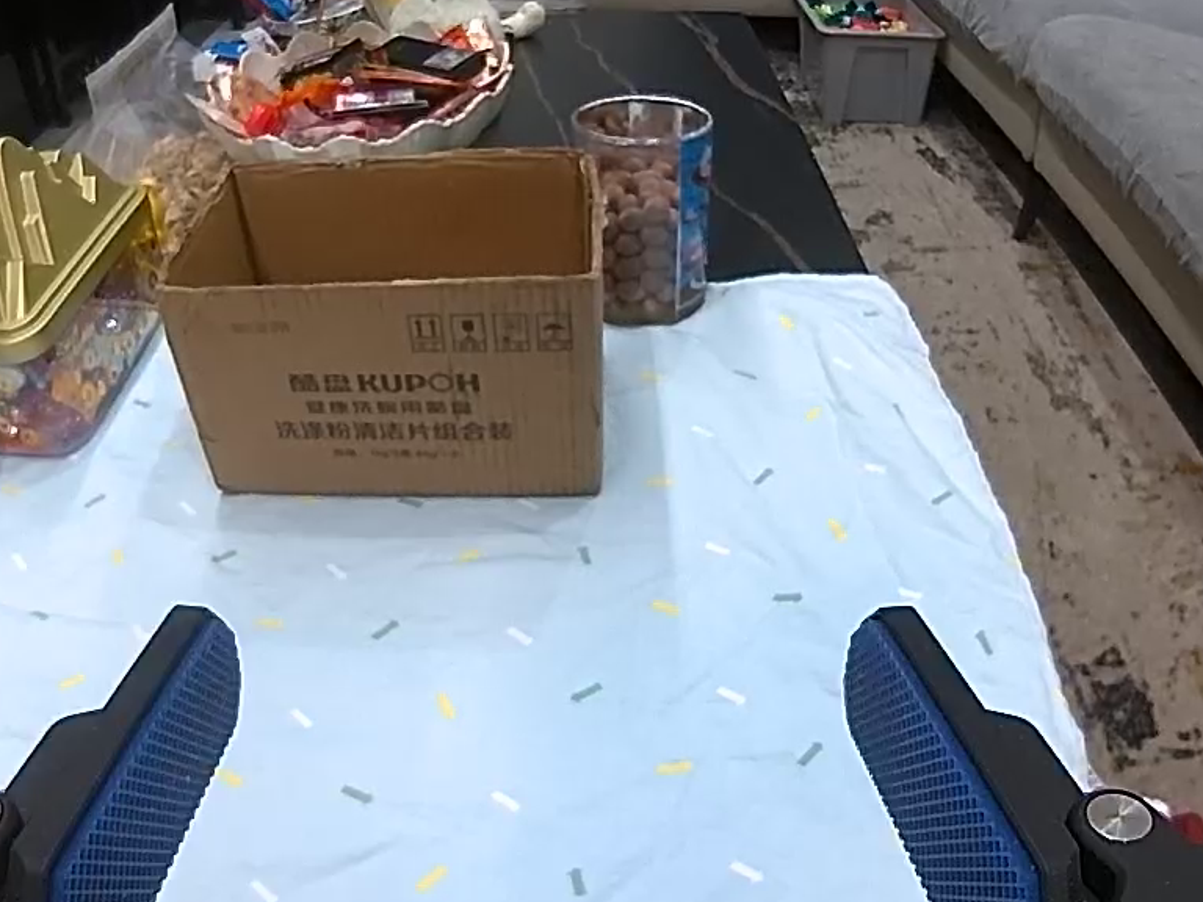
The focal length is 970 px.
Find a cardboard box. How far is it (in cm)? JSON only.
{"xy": [375, 328], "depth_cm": 47.9}
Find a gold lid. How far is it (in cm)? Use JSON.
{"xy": [44, 229], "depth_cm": 58.4}
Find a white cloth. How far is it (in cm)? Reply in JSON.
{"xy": [541, 816], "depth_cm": 39.0}
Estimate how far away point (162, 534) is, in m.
0.536
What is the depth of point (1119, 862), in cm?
7.0
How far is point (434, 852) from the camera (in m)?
0.377
